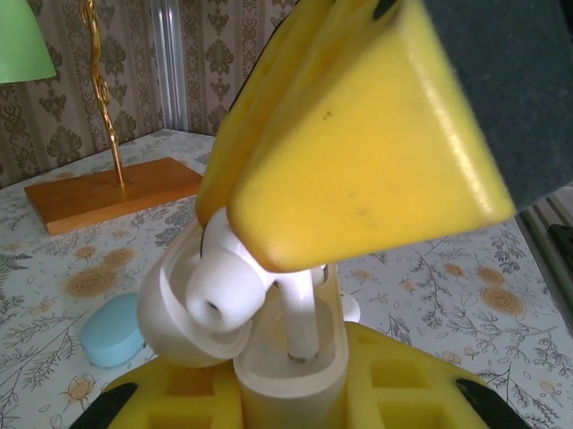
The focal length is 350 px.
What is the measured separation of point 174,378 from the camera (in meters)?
0.064

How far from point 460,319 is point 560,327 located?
0.091 meters

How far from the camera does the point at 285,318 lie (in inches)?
2.62

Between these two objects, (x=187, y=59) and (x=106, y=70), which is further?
(x=187, y=59)

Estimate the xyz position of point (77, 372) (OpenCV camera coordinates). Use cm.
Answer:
(-15.3, 11.3, 24.8)

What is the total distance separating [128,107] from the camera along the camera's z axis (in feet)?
2.332

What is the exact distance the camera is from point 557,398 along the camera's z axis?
0.252 meters

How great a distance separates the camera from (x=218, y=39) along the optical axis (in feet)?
2.400

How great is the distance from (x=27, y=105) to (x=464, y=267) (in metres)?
0.648

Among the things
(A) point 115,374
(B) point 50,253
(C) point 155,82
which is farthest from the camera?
(C) point 155,82

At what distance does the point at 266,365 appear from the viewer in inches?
2.41

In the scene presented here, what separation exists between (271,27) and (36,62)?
1.579 ft

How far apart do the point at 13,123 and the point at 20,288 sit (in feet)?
1.044

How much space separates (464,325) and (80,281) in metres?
0.361

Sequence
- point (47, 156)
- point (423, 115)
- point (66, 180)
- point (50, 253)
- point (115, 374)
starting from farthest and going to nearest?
point (47, 156)
point (66, 180)
point (50, 253)
point (115, 374)
point (423, 115)

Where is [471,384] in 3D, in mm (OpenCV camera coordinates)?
(32, 30, 60)

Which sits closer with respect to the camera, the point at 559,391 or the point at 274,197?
the point at 274,197

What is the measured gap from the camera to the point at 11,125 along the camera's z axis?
1.659 feet

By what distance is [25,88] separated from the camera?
0.514 m

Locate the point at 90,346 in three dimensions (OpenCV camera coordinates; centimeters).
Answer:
(-13.8, 9.1, 24.0)

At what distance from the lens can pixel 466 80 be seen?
4.2 cm

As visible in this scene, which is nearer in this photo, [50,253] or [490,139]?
[490,139]

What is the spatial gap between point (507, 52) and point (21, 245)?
18.36 inches
